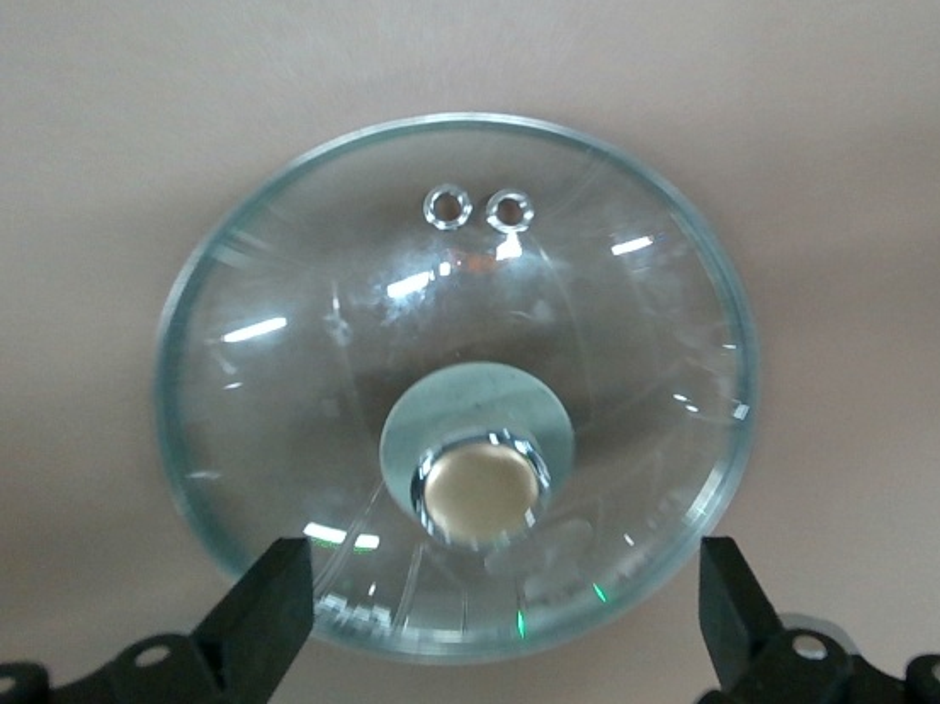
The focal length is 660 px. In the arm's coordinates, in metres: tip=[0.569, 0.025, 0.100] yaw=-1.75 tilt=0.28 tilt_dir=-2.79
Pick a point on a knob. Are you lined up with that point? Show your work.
Knob: at (485, 493)
Going straight down, the gripper lands at: (493, 444)
Offset right in the image ~ -0.004 m
Offset up in the image ~ -0.016 m
Image right, in the arm's axes = (cos(yaw), sin(yaw)) = (cos(-1.75), sin(-1.75)) = (-0.178, -0.984)
Image up, in the arm's axes = (-sin(yaw), cos(yaw)) = (0.984, -0.178)
Move = offset right * image right + offset up * image up = -0.004 * (-0.178, -0.984) + (-0.016) * (0.984, -0.178) = (-0.015, 0.007) m
Target = tip + move = (0.569, 0.025) + (-0.015, 0.007) = (0.554, 0.032) m
Length of the move = sqrt((-0.015)**2 + 0.007**2) = 0.017 m
Lined up (within 0.02 m)? 0.017 < 0.02, so yes
